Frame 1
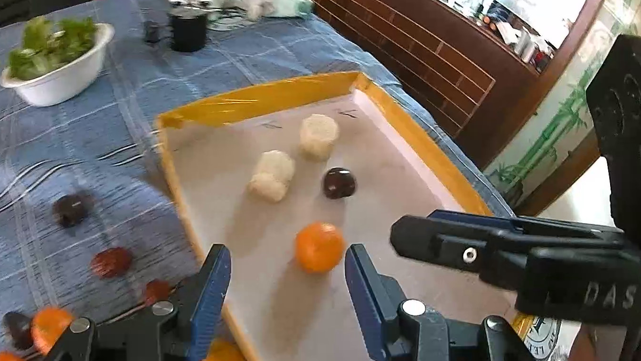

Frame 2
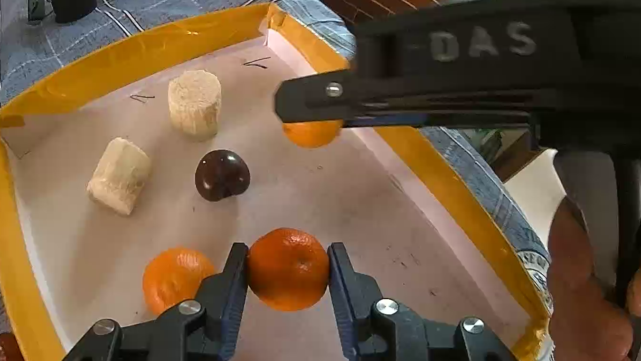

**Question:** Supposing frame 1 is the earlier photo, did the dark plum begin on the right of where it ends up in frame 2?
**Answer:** Yes.

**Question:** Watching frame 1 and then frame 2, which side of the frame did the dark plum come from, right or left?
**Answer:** Right.

